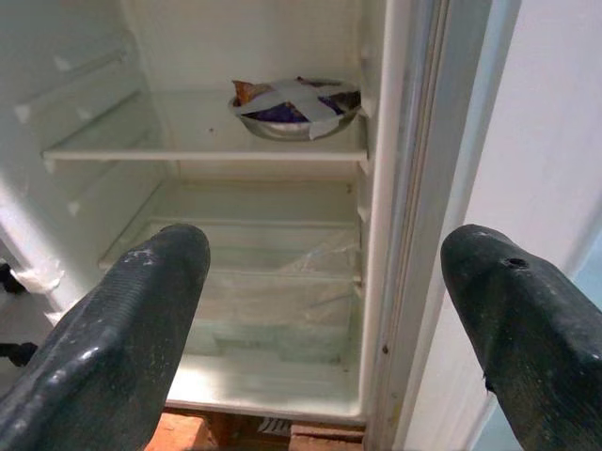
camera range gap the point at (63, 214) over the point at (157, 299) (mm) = 409
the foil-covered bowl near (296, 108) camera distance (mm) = 432
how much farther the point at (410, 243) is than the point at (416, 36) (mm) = 89
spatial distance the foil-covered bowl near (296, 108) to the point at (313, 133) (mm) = 41
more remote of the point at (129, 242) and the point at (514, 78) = point at (129, 242)
